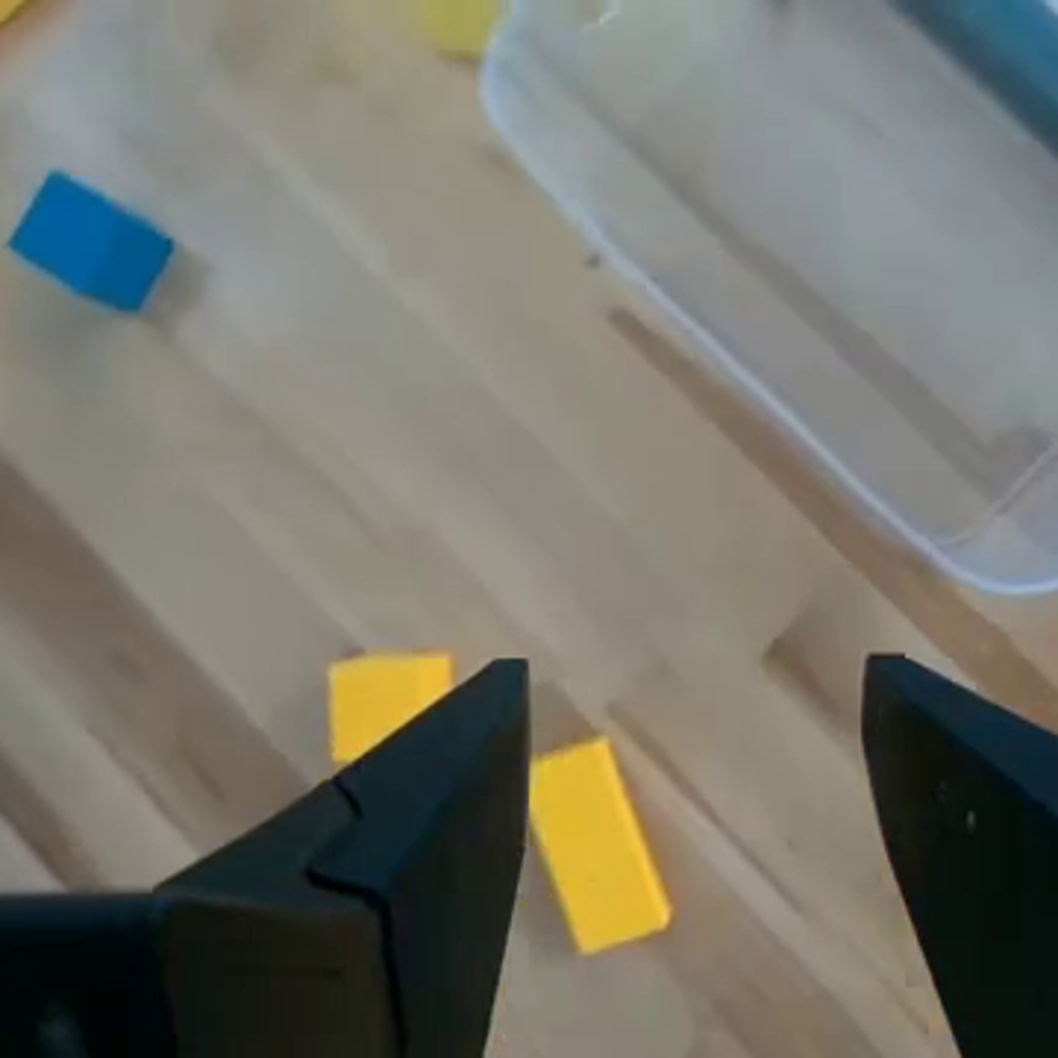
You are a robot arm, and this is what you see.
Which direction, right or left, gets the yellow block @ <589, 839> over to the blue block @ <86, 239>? left
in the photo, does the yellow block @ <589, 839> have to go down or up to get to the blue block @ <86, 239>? up
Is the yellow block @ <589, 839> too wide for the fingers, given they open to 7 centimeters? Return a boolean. false
